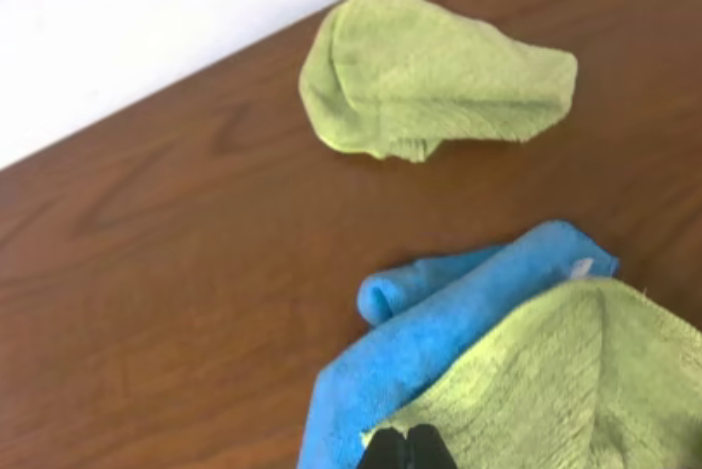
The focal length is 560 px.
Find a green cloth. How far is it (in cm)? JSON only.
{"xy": [421, 78], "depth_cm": 37.7}
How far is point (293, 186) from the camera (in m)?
0.431
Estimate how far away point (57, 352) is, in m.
0.429
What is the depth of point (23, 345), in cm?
44.0
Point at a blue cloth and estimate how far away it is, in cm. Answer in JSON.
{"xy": [440, 300], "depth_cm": 31.0}
